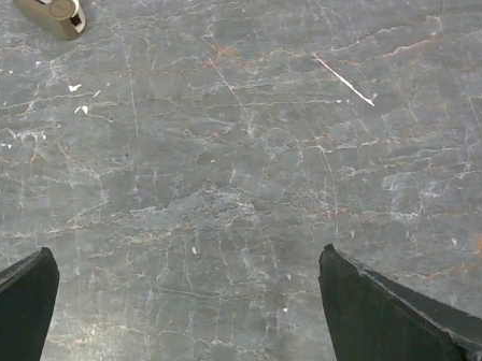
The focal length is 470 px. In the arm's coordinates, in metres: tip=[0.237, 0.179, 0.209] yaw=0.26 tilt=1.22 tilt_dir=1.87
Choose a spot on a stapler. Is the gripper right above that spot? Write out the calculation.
Stapler: at (50, 4)
Where the gripper would land: (222, 320)
Offset right in the image ≈ -0.143 m
Offset up in the image ≈ 0.269 m
Image right, in the arm's axes = (cos(yaw), sin(yaw)) = (cos(0.26), sin(0.26)) = (0.966, 0.257)
Image up, in the arm's axes = (-sin(yaw), cos(yaw)) = (-0.257, 0.966)
Move = offset right × image right + offset up × image up = -0.143 × (0.966, 0.257) + 0.269 × (-0.257, 0.966) = (-0.207, 0.223) m
Goal = tip + move = (0.237, 0.179) + (-0.207, 0.223) = (0.030, 0.402) m
Distance to move = √((-0.207)² + 0.223²) = 0.304 m
Lined up (within 0.02 m)? 0.304 ≥ 0.02, so no
